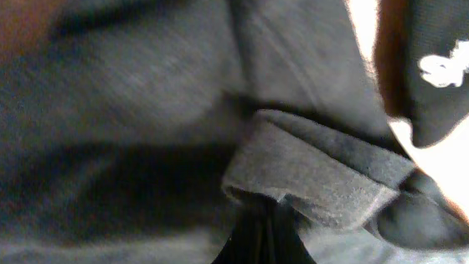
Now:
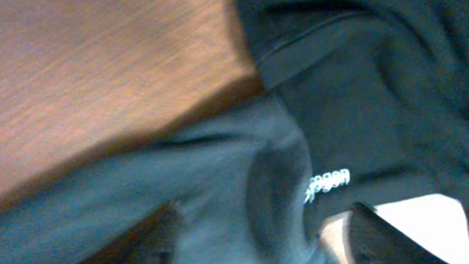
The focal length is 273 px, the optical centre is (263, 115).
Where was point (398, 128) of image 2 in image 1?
out of view
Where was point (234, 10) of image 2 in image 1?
out of view
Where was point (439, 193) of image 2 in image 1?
out of view
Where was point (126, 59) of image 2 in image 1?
out of view
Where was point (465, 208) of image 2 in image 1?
out of view
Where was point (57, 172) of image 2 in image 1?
out of view
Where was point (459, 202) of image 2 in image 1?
out of view
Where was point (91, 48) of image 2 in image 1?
out of view
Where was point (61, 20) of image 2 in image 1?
out of view
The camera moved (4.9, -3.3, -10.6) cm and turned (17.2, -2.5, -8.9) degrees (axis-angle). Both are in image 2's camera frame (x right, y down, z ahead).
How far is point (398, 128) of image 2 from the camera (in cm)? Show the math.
Match in image 1: out of view, so can't triangulate
Depth ≈ 19.2 cm
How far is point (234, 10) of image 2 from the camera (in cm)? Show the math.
Match in image 1: out of view, so can't triangulate
Depth ≈ 16.4 cm
